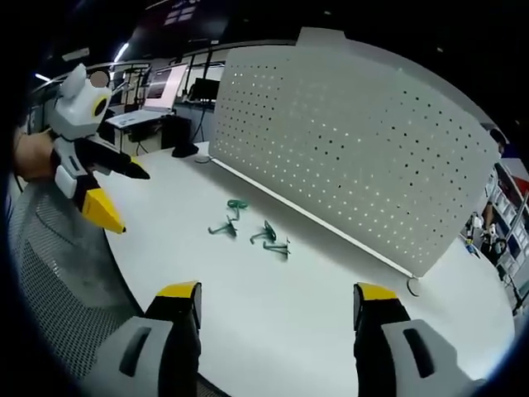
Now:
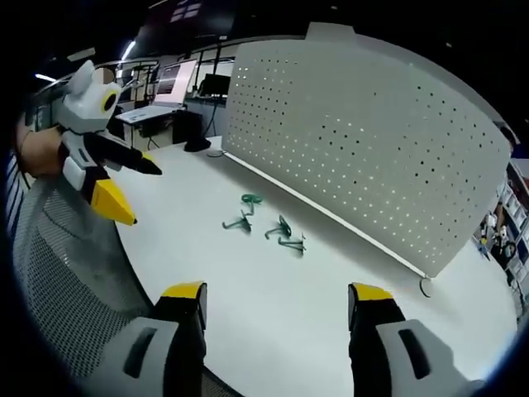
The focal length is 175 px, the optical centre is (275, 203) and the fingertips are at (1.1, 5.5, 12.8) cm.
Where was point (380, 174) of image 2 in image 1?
[365, 178]
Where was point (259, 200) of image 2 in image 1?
[245, 205]
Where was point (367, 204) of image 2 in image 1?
[352, 208]
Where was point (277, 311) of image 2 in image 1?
[263, 314]
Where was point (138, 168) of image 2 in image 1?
[126, 172]
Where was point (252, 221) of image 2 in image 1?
[238, 226]
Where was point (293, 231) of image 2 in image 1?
[277, 235]
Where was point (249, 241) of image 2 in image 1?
[234, 246]
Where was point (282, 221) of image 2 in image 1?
[267, 226]
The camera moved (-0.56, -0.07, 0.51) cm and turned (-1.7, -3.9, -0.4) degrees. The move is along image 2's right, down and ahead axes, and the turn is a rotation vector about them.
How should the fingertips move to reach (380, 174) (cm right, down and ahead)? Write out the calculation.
Same point in image 1: (365, 178)
Lens distortion: too large to triangulate
Depth ≈ 28.6 cm
Right of the camera ≈ 20.0 cm
Down from the camera ≈ -5.4 cm
From the fingertips = (right, down, depth) - fingertips = (20.0, -5.4, 28.6) - (1.1, 5.5, 12.8) = (18.9, -10.9, 15.8) cm
Is that point where the fingertips would close? no
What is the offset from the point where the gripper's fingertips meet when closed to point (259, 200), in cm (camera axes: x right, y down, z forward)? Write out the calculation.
Same point in image 1: (245, 205)
Lens distortion: small
Without the rotation = (245, 205) rotated by (1.7, 3.9, 0.4) degrees = (257, 200)
Disparity in x = 257 - 259 = -2 px, too small to triangulate
Depth ≈ 36.7 cm
Right of the camera ≈ -3.2 cm
Down from the camera ≈ -0.6 cm
From the fingertips = (right, down, depth) - fingertips = (-3.2, -0.6, 36.7) - (1.1, 5.5, 12.8) = (-4.3, -6.1, 23.9) cm
Is that point where the fingertips would close? no
